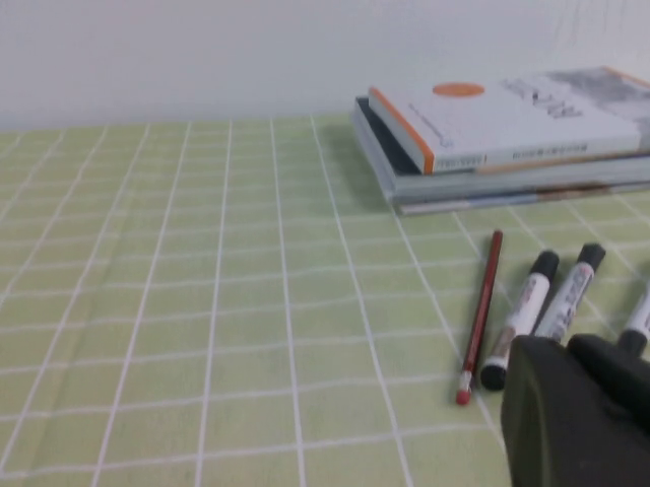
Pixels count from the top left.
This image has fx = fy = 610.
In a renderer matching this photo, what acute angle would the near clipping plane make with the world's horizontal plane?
Approx. 60°.

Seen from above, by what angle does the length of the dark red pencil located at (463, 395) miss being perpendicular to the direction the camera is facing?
Approx. 71°.

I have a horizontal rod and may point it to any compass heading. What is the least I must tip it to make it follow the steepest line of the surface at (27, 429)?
Approx. 0°.

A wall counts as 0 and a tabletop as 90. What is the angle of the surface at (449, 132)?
Approx. 89°.

